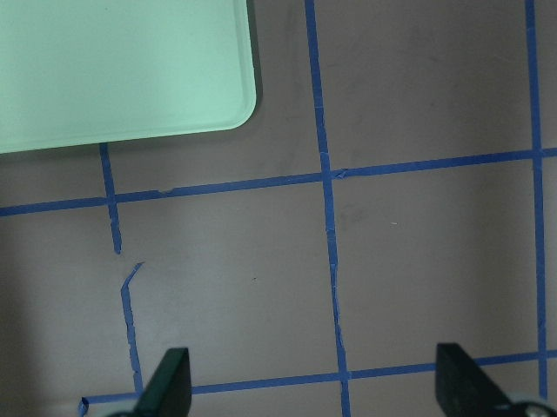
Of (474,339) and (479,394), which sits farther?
(474,339)

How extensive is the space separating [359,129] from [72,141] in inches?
12.40

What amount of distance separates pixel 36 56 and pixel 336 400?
518 millimetres

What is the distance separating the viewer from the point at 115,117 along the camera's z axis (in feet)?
1.45

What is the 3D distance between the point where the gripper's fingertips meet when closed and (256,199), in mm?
306

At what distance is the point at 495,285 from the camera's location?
0.47m

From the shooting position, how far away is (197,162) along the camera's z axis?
1.479 ft

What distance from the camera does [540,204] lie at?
457mm

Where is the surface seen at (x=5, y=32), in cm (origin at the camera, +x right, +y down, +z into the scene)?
(-29.6, -19.2, 43.3)

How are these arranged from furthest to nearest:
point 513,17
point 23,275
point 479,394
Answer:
point 23,275 → point 513,17 → point 479,394

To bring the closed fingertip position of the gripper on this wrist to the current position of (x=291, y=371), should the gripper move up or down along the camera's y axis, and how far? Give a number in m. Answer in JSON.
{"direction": "down", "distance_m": 0.134}

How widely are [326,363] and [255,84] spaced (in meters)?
0.33

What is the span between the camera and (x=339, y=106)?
0.44 metres

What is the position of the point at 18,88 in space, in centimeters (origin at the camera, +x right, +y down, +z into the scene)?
(-28.5, -13.3, 43.9)

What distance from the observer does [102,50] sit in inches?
17.07

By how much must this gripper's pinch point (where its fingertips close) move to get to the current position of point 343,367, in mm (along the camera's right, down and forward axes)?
(63, 129, 318)

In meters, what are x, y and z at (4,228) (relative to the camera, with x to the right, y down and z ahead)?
(-0.314, 0.022, 0.459)

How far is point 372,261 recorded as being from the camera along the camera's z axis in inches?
18.27

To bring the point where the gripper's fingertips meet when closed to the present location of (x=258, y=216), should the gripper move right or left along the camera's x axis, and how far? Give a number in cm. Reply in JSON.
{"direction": "left", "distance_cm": 3.6}

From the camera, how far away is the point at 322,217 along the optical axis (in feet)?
1.50

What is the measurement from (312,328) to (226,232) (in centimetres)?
15.1

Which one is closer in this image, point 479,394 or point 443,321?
point 479,394

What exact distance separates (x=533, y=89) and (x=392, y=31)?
16.8cm

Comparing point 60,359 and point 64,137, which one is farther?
point 60,359

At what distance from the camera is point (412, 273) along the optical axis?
0.47 m

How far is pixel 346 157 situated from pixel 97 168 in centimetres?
27.9

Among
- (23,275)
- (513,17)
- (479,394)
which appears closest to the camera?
(479,394)
